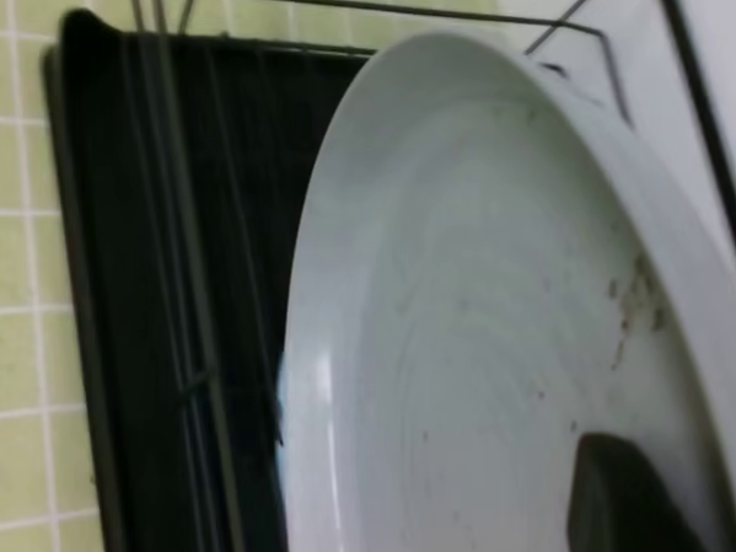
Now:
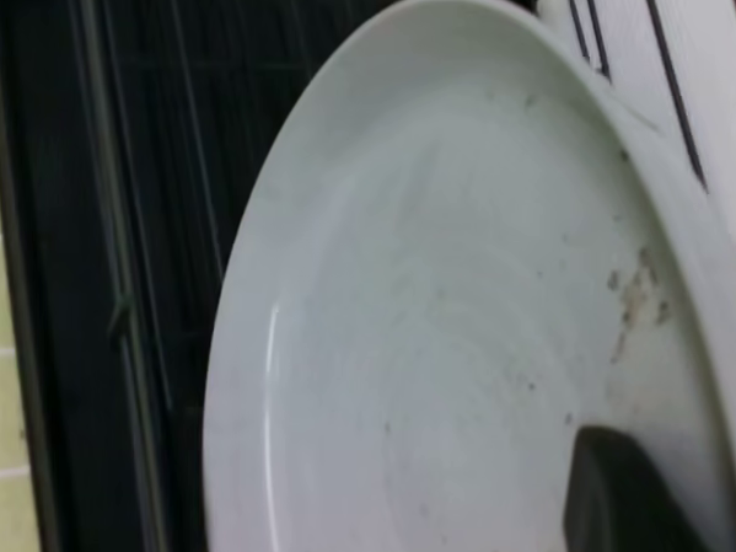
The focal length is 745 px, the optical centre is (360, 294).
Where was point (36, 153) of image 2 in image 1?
[104, 236]
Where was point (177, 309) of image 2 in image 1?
[221, 368]
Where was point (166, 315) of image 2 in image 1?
[212, 374]
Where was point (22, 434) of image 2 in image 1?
[92, 479]
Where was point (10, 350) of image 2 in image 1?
[81, 406]
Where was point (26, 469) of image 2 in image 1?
[95, 510]
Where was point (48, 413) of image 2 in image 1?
[114, 460]
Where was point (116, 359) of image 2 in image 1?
[170, 413]
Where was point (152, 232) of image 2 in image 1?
[201, 303]
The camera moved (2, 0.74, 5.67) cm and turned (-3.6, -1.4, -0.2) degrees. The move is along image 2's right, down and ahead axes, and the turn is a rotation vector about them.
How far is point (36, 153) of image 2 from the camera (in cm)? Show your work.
In image 1: (104, 236)
Lens distortion: small
Without the rotation = (104, 236) rotated by (3.6, 1.4, 0.2) degrees = (123, 188)
Parallax in x = 123 - 36 = 87 px
Pixels from centre = 123 - 360 = -237 px
Depth = (focal length * move right - pixels from centre * move ahead) / parallax = (745 * 2 - (-237) * 5.67) / 87 = (1490 - (-1343.79)) / 87 = 2833.79 / 87 = 32.6 cm
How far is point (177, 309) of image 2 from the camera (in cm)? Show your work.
In image 1: (221, 368)
Lens distortion: small
Without the rotation = (221, 368) rotated by (3.6, 1.4, 0.2) degrees = (240, 320)
Parallax in x = 240 - 177 = 63 px
Pixels from centre = 240 - 360 = -120 px
Depth = (focal length * move right - pixels from centre * move ahead) / parallax = (745 * 2 - (-120) * 5.67) / 63 = (1490 - (-680.4)) / 63 = 2170.4 / 63 = 34.5 cm
